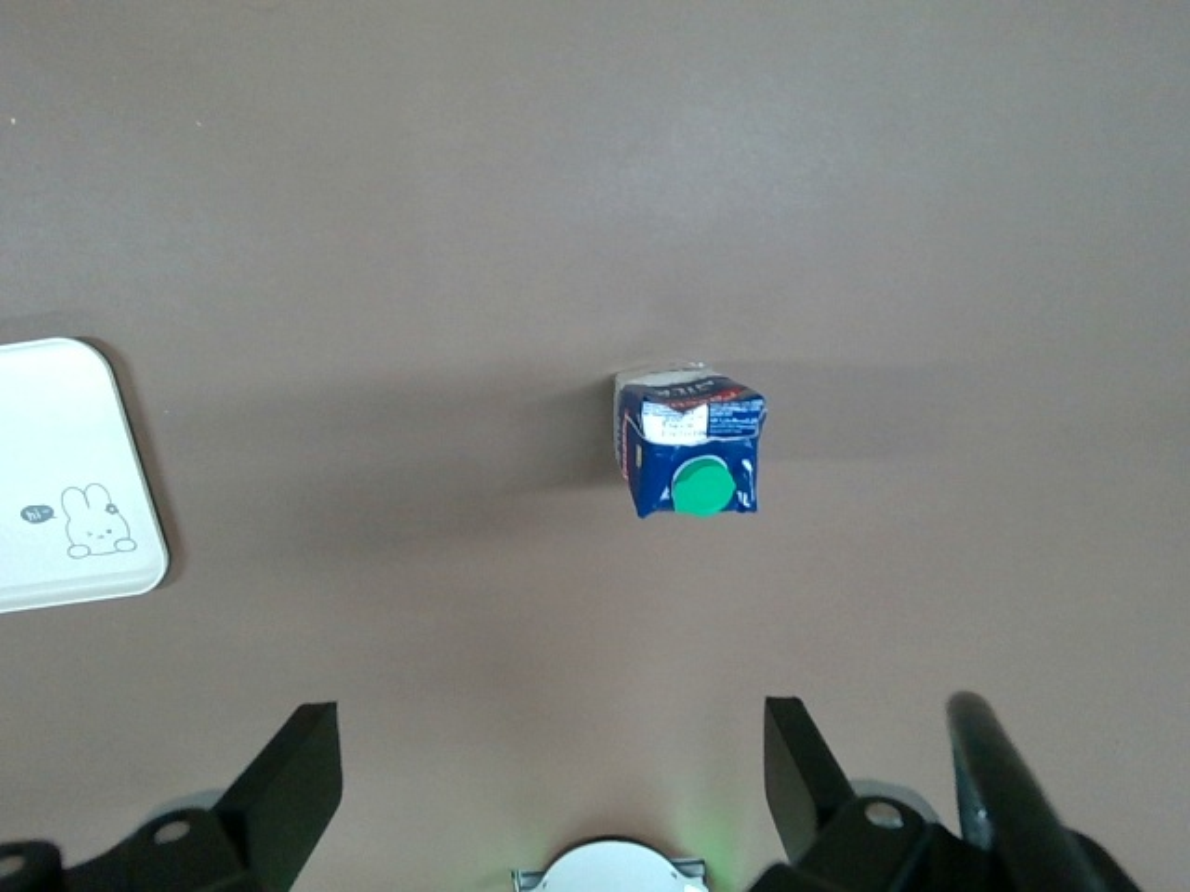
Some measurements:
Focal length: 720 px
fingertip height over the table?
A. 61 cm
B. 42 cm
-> B. 42 cm
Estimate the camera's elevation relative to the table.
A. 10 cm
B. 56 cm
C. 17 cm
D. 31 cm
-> B. 56 cm
